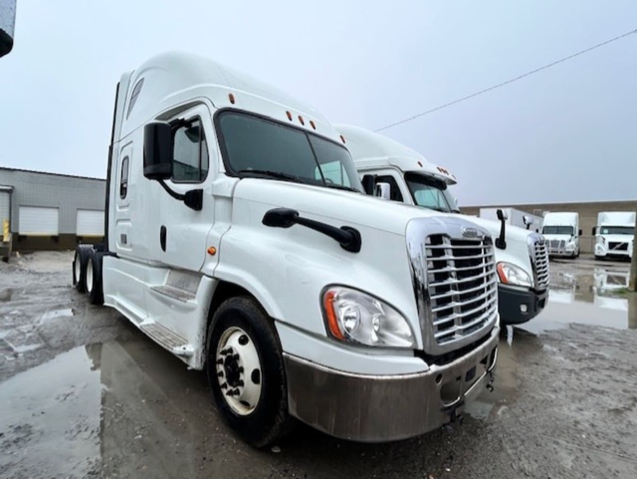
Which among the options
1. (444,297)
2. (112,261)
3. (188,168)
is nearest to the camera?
(444,297)

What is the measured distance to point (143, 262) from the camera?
4234mm

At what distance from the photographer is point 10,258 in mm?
15328

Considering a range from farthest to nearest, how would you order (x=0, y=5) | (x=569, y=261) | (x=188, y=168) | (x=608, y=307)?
(x=569, y=261) → (x=608, y=307) → (x=188, y=168) → (x=0, y=5)

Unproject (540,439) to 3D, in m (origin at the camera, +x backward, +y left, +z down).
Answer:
(-2.77, -1.70, 1.53)

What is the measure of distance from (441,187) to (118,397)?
240 inches

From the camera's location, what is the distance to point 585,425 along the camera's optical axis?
9.87ft

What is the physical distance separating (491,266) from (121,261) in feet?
14.6

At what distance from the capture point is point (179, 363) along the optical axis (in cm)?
396

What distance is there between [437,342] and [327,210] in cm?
102

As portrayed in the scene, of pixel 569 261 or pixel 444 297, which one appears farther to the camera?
pixel 569 261

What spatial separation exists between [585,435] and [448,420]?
1651 millimetres

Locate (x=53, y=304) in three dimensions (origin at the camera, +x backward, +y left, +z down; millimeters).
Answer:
(-6656, 4856, 1191)

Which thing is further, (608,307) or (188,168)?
(608,307)

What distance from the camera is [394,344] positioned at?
6.33 feet

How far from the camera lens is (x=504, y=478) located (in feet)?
7.50

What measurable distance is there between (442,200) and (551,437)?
4.63m

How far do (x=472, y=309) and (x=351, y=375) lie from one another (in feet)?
3.32

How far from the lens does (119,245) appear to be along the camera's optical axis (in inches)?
194

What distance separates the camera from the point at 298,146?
3.46 metres

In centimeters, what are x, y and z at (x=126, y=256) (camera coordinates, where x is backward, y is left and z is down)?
(-470, 248, 22)

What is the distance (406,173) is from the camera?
20.9 feet

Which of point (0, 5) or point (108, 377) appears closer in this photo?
point (0, 5)
